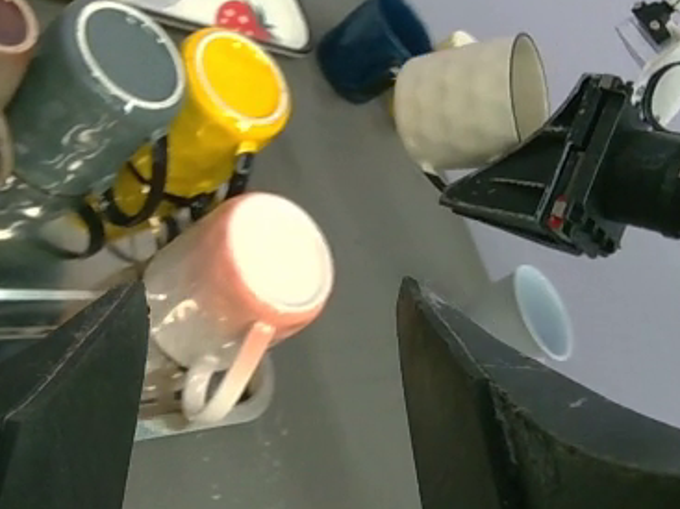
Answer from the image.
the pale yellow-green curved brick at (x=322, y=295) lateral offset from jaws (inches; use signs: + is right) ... No pale yellow-green curved brick in view
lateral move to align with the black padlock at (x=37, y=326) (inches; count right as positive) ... Not visible
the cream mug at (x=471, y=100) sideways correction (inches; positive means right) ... 5.1
